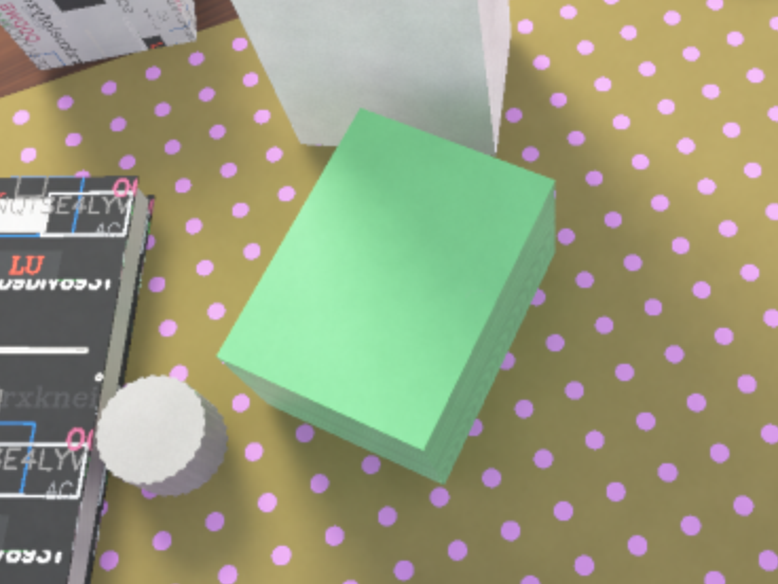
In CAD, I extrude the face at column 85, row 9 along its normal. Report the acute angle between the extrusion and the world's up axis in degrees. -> approx. 90°
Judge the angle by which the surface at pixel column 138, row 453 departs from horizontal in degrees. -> approx. 0°
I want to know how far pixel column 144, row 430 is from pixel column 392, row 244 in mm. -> approx. 88mm
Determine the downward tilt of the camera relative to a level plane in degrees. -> approx. 66°
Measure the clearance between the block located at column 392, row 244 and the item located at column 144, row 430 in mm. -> approx. 14mm
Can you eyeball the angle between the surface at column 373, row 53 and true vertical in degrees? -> approx. 0°
